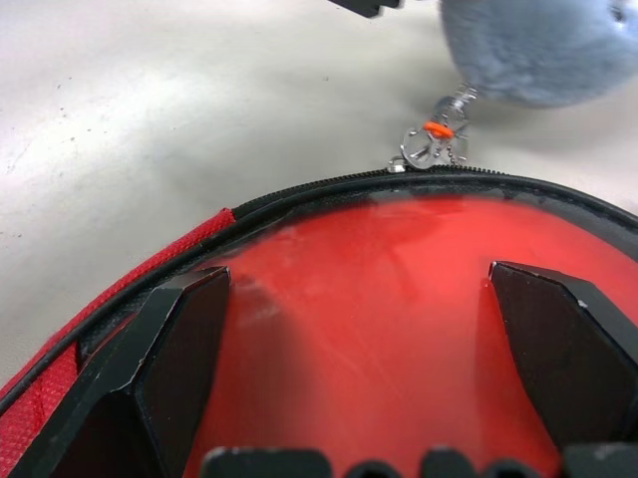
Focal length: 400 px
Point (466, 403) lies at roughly 9 centimetres from the camera.
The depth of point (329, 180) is 12 centimetres.
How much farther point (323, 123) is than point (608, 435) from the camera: 10 centimetres.
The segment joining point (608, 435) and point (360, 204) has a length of 8 centimetres.
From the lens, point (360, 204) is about 12 centimetres away.
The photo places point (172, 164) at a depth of 15 centimetres.
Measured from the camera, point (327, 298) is 10 centimetres away.
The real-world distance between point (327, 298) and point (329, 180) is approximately 4 centimetres.
